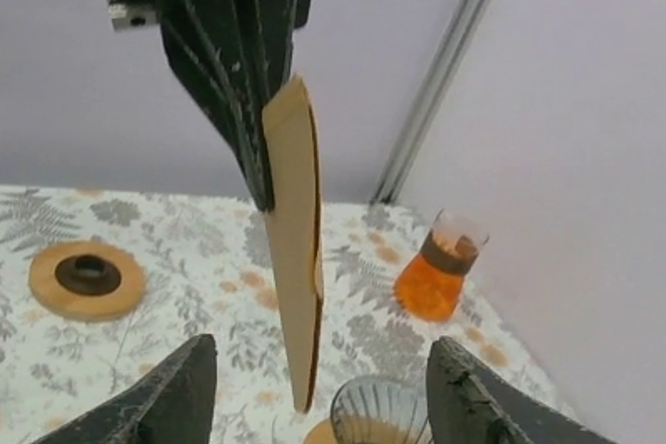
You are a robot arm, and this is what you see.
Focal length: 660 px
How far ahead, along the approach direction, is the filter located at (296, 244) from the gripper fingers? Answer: Looks like 6.9 cm.
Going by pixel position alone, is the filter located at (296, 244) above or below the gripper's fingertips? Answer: In the picture, the filter located at (296, 244) is above the gripper's fingertips.
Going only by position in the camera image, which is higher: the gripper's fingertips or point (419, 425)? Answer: The gripper's fingertips are higher in the camera image.
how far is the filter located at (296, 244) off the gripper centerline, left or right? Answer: That's 0.8 cm left.
